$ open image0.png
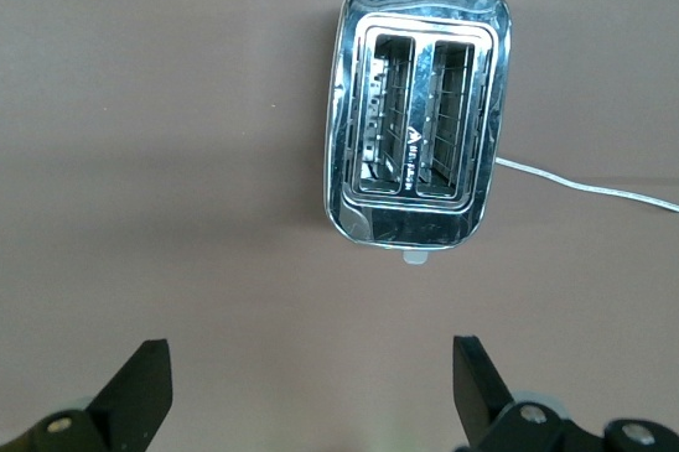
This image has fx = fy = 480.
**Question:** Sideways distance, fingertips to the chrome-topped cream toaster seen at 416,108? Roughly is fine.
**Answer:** Right 0.08 m.

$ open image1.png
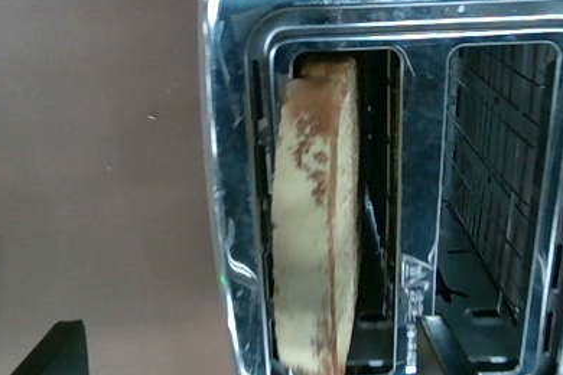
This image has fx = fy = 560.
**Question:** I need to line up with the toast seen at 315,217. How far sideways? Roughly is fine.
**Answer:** Right 0.02 m.

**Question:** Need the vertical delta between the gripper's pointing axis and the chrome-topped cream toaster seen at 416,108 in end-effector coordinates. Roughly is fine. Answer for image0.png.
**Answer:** Up 0.08 m.

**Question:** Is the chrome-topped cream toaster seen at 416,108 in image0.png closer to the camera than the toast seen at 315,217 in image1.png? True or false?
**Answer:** False.

